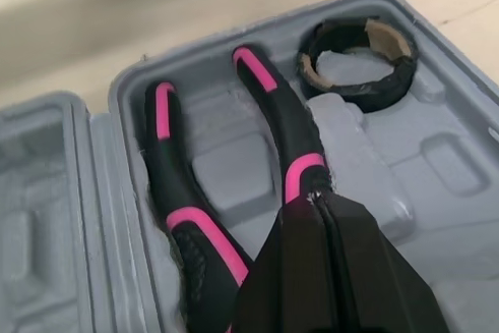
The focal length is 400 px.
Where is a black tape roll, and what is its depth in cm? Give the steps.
Location: (359, 61)
Edges: (301, 48), (413, 75)
Apparent size = √((413 - 301)² + (75 - 48)²) = 115 px
Physical size ≈ 4.2 cm
Depth = focal length × physical size / apparent size = 400 × 4.2 / 115 = 14.6 cm
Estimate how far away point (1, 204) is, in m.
0.135
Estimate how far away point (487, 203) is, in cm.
10.9
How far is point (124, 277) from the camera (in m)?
0.105
